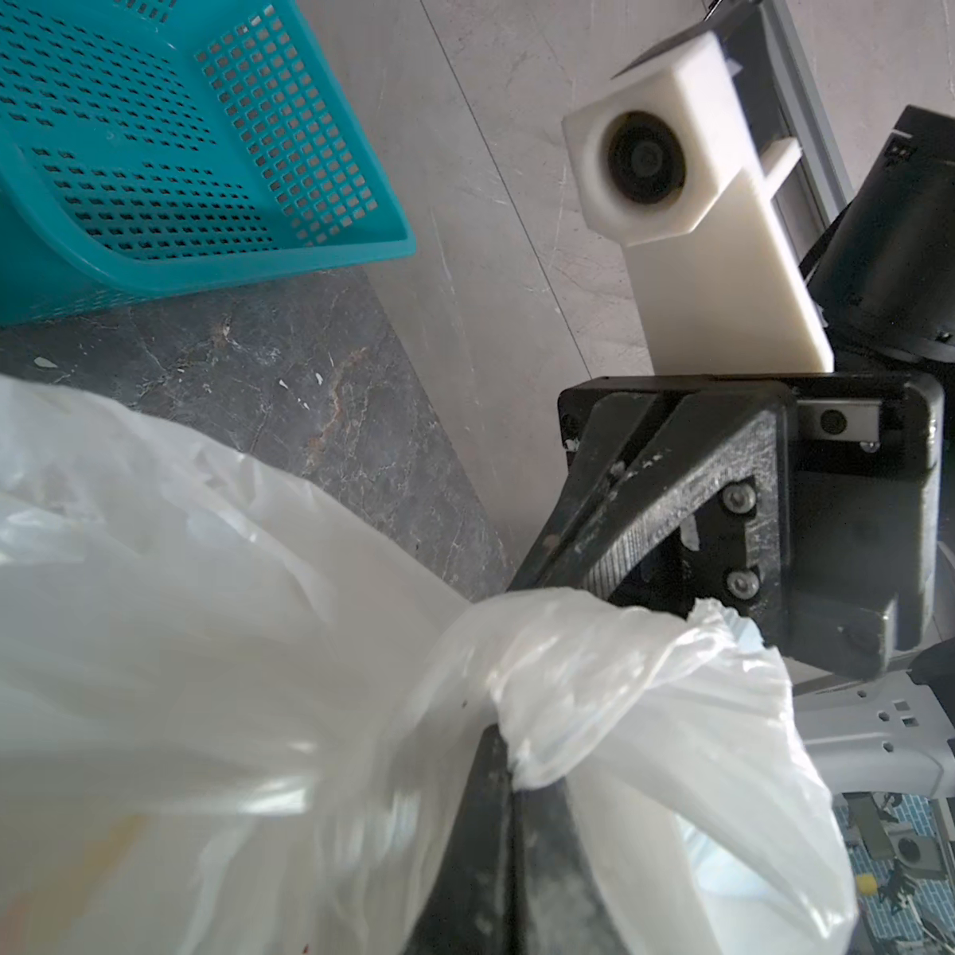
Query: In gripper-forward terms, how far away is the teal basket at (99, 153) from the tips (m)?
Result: 0.330 m
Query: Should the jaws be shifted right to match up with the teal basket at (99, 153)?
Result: Nope
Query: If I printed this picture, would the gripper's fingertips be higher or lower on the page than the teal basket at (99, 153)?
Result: Lower
